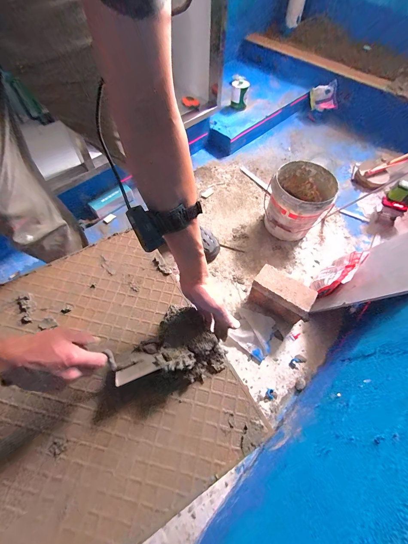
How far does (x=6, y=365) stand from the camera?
0.330 meters

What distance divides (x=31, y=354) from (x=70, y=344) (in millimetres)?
49

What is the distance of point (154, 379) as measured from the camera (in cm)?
46.5

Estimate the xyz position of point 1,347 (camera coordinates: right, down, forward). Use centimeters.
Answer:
(-27.5, 10.2, 32.5)

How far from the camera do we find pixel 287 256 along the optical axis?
1.015 m

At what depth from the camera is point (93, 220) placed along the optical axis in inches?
41.36

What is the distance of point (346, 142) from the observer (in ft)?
4.653

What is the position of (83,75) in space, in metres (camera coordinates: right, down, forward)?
(-0.228, -0.372, 0.454)

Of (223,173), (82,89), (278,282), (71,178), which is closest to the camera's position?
(82,89)

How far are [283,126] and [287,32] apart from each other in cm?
84.1

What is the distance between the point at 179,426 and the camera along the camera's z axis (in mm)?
431

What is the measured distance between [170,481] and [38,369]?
0.278 meters

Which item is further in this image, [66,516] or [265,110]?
[265,110]

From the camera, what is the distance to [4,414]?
433 millimetres

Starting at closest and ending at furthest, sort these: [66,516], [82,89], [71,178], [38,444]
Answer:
[66,516]
[38,444]
[82,89]
[71,178]

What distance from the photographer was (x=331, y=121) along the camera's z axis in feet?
4.945

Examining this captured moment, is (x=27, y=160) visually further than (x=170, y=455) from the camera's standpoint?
Yes

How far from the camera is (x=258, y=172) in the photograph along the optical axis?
131.2cm

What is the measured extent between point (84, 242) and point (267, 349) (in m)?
0.669

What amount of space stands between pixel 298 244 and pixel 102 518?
1014 mm

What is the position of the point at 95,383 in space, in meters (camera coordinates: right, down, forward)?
(-0.209, 0.214, 0.461)

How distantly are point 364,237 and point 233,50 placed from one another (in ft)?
5.056
